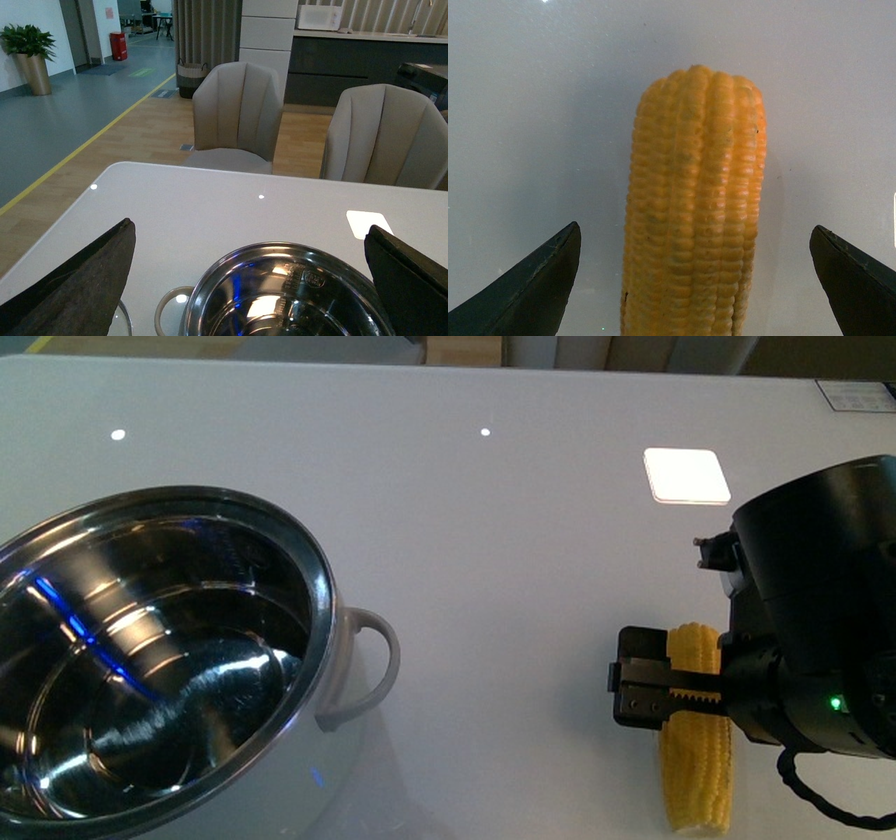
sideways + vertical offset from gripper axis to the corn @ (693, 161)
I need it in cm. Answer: left by 0.1 centimeters and up by 2.9 centimeters
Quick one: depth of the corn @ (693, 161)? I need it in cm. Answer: approx. 8.6 centimeters
